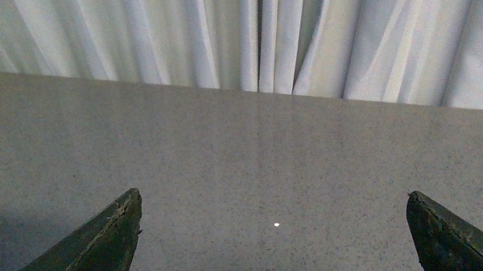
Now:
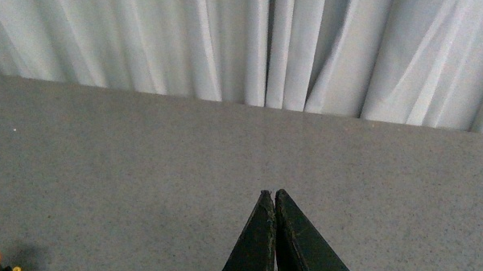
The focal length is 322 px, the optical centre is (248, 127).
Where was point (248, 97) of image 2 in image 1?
[243, 84]
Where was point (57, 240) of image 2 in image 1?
[82, 192]
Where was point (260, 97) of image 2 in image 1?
[253, 83]
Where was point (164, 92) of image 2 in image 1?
[169, 82]
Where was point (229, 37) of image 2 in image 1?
[225, 30]
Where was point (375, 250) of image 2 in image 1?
[347, 193]
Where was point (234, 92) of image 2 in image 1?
[231, 80]
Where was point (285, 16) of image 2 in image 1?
[271, 8]
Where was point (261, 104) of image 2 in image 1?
[254, 90]
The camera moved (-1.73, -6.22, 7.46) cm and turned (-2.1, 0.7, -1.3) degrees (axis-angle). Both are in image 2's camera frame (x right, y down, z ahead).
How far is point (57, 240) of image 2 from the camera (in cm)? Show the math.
Same point in image 1: (82, 192)
Lens distortion: small
Corrected for the turn = (82, 192) rotated by (2.1, -0.7, 1.3) degrees = (77, 176)
Parallax in y = 176 - 240 = -64 px
Pixels from centre = 176 - 127 = 49 px
Depth = (focal length * move down - pixels from centre * move ahead) / parallax = (322 * (-6.22) - 49 * 7.46) / (-64) = (-2002.84 - 365.54) / (-64) = -2368.38 / (-64) = 37.0 cm
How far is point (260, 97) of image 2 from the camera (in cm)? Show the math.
Same point in image 1: (253, 83)
Lens distortion: small
Corrected for the turn = (253, 83) rotated by (2.1, -0.7, 1.3) degrees = (250, 71)
Parallax in y = 71 - 97 = -26 px
Pixels from centre = 71 - 127 = -56 px
Depth = (focal length * move down - pixels from centre * move ahead) / parallax = (322 * (-6.22) - (-56) * 7.46) / (-26) = (-2002.84 - (-417.76)) / (-26) = -1585.08 / (-26) = 61.0 cm
